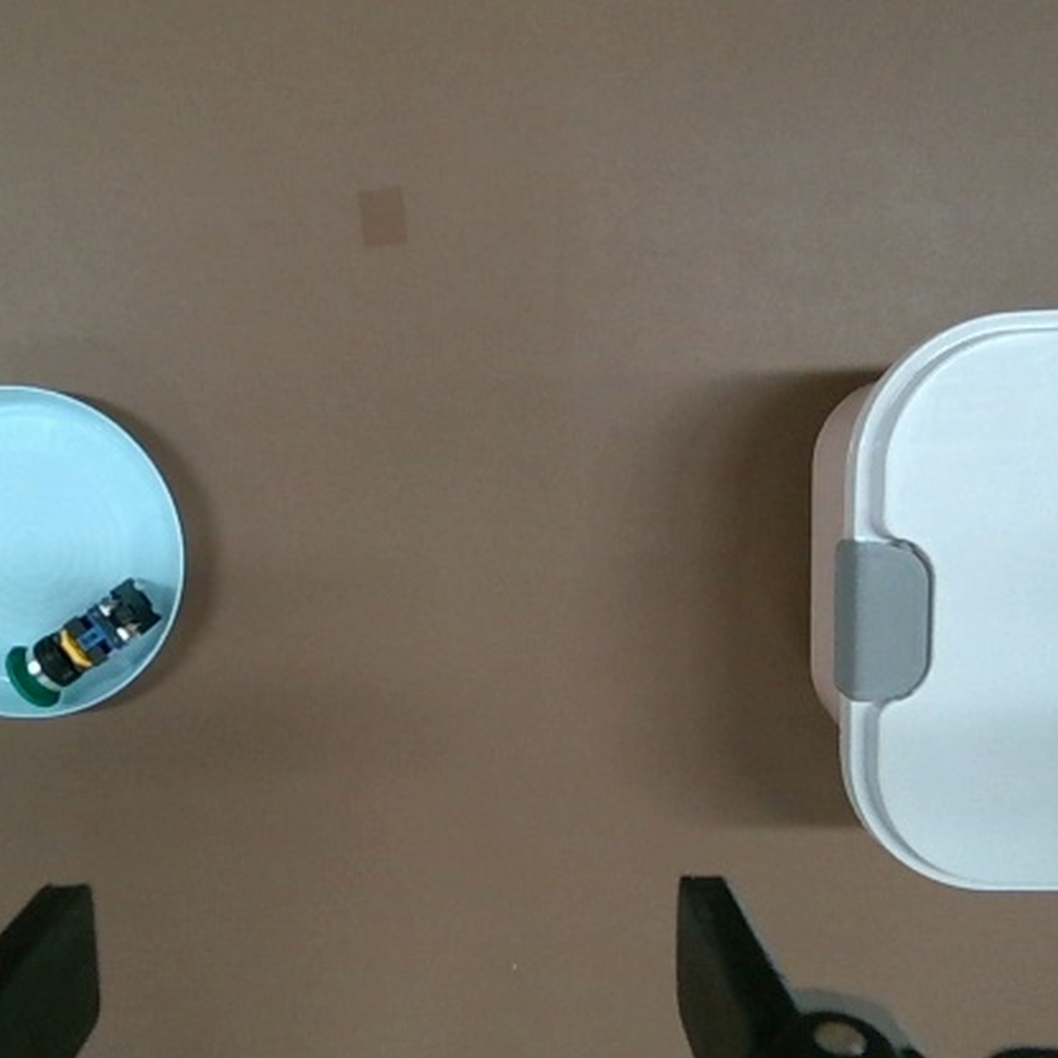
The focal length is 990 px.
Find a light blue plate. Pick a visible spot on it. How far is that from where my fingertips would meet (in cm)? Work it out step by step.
Where the fingertips would meet: at (393, 897), depth ≈ 16.4 cm
Light blue plate: at (8, 507), depth ≈ 55.4 cm
Ahead = object depth − fingertip depth = 55.4 − 16.4 = 39.0 cm
Right of the fingertips ≈ -24.2 cm
Down from the fingertips ≈ -7.2 cm
Straight-line distance = √(ahead² + right² + down²) = √(39.0² + (-24.2)² + (-7.2)²) = 46.5 cm
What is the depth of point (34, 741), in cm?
57.4
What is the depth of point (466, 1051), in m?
0.589
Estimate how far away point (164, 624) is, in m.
0.544
